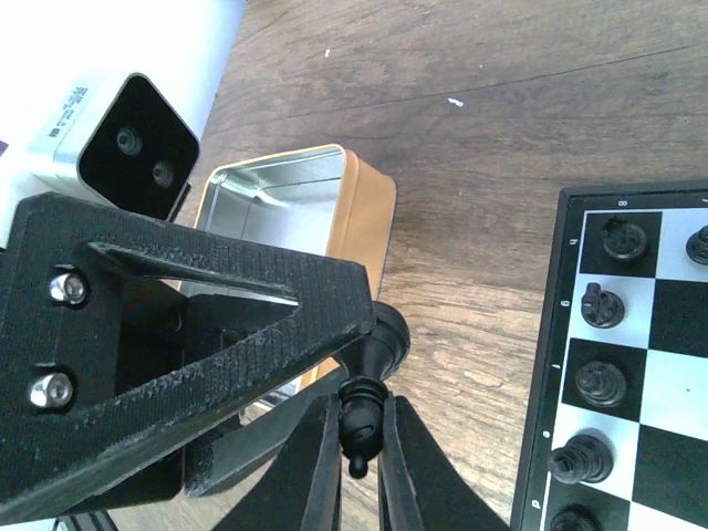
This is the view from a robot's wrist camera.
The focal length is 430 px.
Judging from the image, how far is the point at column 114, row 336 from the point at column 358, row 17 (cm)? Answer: 41.2
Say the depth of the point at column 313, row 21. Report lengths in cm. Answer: 46.4
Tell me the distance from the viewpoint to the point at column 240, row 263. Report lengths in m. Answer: 0.094
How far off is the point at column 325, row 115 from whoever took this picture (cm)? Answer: 40.6
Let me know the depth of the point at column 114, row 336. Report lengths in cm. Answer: 9.3
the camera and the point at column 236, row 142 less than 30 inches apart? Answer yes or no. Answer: yes
